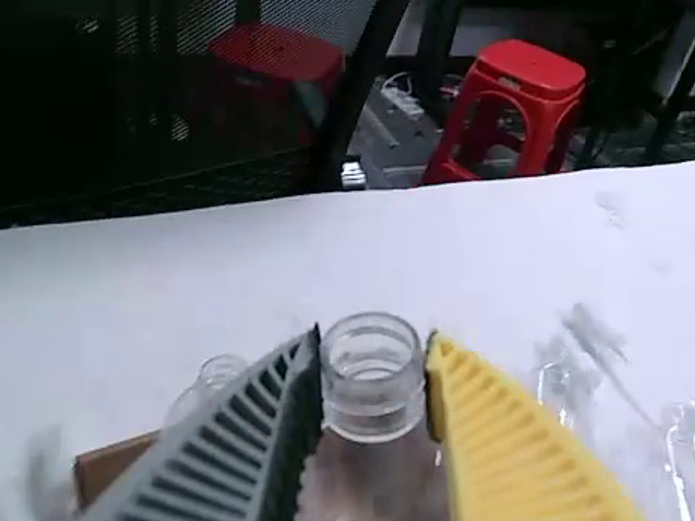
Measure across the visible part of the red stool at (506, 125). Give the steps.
True span ≈ 33.2 cm
Opposite edges: (454, 104), (565, 150)
Apparent span = √((565 − 454)² + (150 − 104)²) = 120 px
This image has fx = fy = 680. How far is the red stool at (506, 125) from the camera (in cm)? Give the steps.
Depth = focal length × true span ÷ apparent span = 680 × 33.2 ÷ 120 = 188.1 cm
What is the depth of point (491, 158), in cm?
199.9
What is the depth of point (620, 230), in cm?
55.9
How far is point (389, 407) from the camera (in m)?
0.123
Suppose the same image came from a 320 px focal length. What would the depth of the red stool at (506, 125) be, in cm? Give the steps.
Depth = focal length × true span ÷ apparent span = 320 × 33.2 ÷ 120 = 88.5 cm
